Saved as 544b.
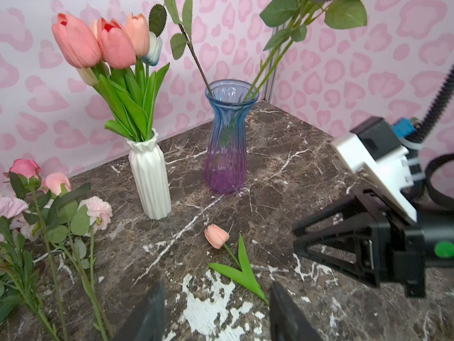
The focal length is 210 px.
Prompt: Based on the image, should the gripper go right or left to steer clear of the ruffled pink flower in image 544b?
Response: Right.

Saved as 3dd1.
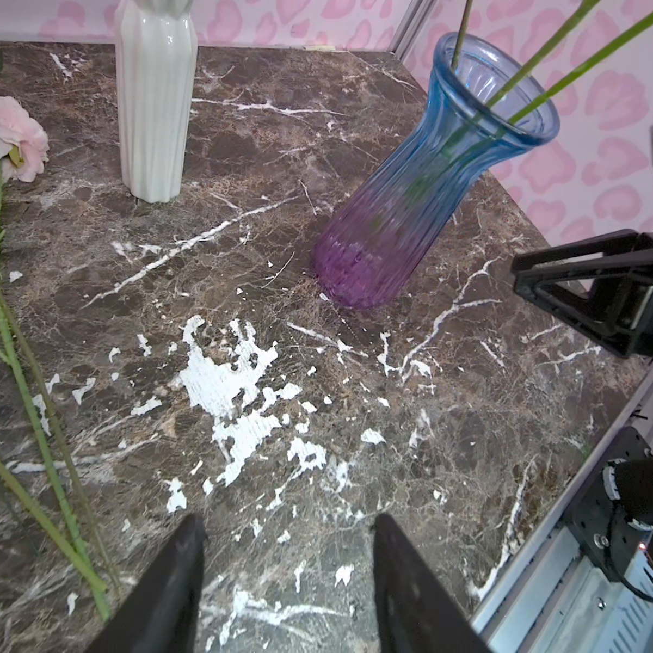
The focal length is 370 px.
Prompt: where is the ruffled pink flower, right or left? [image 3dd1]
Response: Left.

